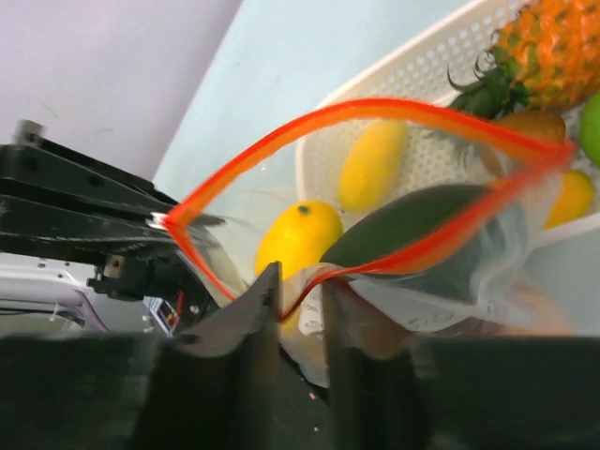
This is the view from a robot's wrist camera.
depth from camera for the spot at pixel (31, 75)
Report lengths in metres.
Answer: 0.644 m, roughly.
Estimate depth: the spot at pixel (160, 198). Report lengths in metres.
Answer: I'd estimate 0.282 m.
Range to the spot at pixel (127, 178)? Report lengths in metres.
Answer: About 0.269 m from the camera.
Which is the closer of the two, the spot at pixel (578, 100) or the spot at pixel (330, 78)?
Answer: The spot at pixel (578, 100), it seems.
